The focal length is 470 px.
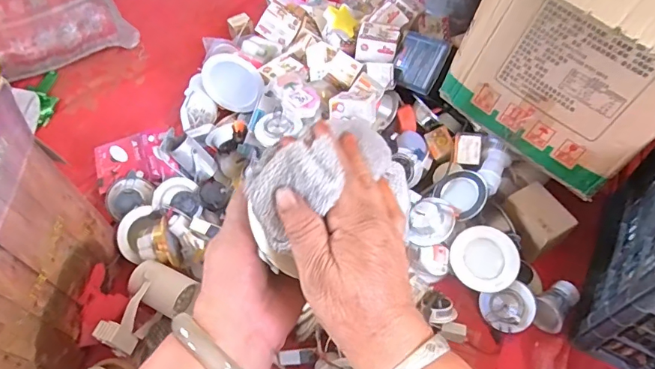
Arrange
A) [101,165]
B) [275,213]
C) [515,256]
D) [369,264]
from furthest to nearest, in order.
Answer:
1. [101,165]
2. [515,256]
3. [275,213]
4. [369,264]

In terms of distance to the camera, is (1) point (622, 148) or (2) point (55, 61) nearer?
(1) point (622, 148)

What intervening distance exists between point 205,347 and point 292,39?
0.88m

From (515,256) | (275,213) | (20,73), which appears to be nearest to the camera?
(275,213)

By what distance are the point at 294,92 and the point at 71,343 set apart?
55.8 centimetres

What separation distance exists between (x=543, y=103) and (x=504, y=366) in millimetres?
433

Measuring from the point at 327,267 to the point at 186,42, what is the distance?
116.7cm

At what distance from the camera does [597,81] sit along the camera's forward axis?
67.9 centimetres

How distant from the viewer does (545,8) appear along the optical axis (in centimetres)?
67.5

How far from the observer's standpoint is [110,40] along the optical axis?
3.899 ft

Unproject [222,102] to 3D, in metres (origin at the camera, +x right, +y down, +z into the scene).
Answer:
(-0.233, -0.181, 1.031)

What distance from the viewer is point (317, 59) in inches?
39.06

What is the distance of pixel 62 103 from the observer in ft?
3.68

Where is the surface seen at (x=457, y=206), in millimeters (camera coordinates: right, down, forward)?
(235, 40, 844)

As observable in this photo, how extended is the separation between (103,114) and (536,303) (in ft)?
3.27

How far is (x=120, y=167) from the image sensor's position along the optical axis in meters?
0.94

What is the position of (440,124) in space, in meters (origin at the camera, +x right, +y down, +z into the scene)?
(0.222, -0.117, 0.919)

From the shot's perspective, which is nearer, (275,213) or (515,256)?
(275,213)

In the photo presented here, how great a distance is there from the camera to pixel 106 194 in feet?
3.03

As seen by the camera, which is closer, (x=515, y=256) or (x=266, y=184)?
(x=266, y=184)

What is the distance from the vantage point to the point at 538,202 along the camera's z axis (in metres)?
0.83

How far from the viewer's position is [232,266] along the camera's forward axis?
30.0 cm

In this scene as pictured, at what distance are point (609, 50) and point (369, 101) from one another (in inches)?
14.65
